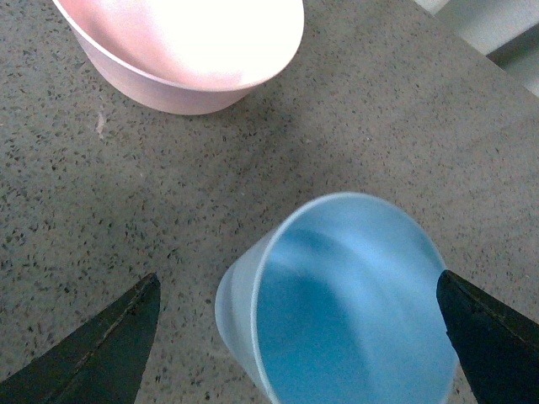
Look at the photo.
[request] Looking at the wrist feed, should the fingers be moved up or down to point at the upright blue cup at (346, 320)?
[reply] down
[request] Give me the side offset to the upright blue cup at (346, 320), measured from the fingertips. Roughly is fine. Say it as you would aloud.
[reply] one inch right
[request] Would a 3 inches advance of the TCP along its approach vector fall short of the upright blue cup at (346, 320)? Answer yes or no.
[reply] no
